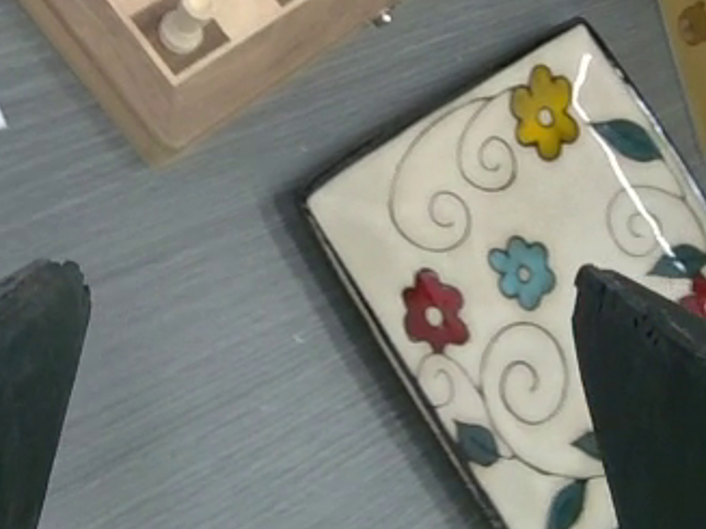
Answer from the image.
[INFO] more remote of pixel x=601, y=163 and pixel x=102, y=191: Pixel x=601, y=163
[INFO] more remote of pixel x=186, y=407 and pixel x=640, y=270: Pixel x=640, y=270
[INFO] more remote of pixel x=72, y=443 and pixel x=679, y=68: Pixel x=679, y=68
[INFO] pixel x=156, y=385 depth estimate: 33.7 centimeters
[INFO] straight-line distance pixel x=601, y=163 to pixel x=186, y=407: 24.9 centimeters
[INFO] distance between pixel x=156, y=385 and pixel x=679, y=68: 36.3 centimeters
